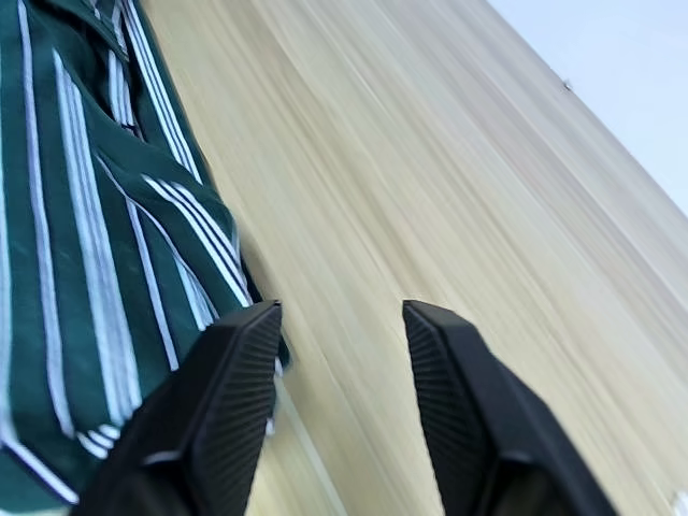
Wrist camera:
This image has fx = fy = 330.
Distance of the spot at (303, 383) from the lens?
~171 millimetres

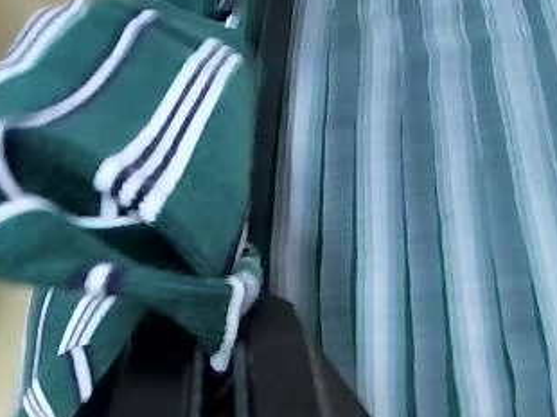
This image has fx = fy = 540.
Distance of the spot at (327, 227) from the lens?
~224 millimetres

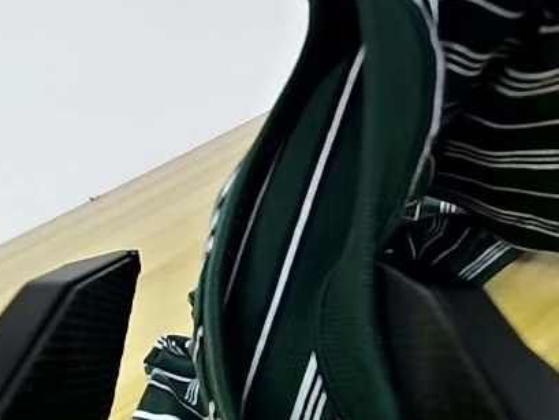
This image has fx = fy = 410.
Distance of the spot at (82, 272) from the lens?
~73 millimetres

